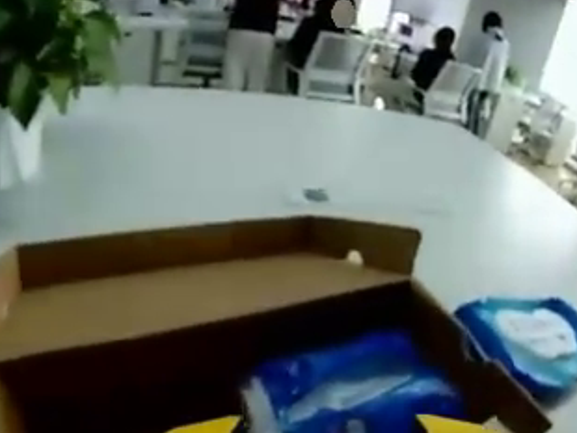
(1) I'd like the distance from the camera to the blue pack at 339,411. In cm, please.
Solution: About 20.4 centimeters from the camera.
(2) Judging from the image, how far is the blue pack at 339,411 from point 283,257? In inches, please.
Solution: 7.8 inches or so.
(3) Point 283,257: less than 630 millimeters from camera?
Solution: yep
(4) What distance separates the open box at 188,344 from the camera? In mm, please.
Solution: Depth: 212 millimeters.
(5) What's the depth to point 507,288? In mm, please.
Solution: It's 438 millimeters away.
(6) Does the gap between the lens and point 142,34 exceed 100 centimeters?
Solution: yep
